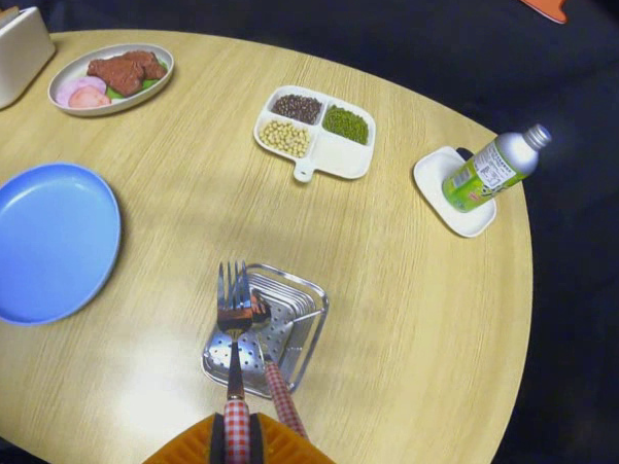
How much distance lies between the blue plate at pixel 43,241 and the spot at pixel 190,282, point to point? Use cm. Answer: 17.7cm
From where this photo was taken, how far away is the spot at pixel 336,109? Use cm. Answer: 47.0cm
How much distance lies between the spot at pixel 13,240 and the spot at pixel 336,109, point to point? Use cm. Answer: 46.8cm
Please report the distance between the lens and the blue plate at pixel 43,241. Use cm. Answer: 28.1cm
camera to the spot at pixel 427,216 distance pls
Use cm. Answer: 43.3cm
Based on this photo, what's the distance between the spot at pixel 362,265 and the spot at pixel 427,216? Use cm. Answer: 13.6cm
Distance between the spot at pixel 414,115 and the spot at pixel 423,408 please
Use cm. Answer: 49.9cm
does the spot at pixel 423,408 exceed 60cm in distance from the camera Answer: no
